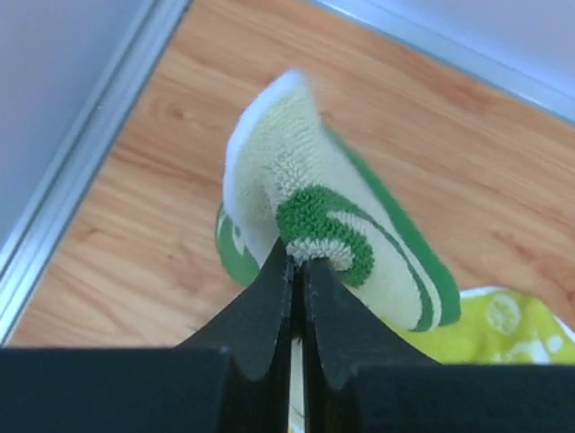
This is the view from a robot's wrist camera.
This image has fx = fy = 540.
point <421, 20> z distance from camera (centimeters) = 49.9
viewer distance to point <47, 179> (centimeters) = 47.0
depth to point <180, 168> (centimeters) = 47.2
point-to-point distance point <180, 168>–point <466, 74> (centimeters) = 28.9
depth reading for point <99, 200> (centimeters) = 46.0
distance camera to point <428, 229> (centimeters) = 48.6
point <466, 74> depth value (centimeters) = 51.7
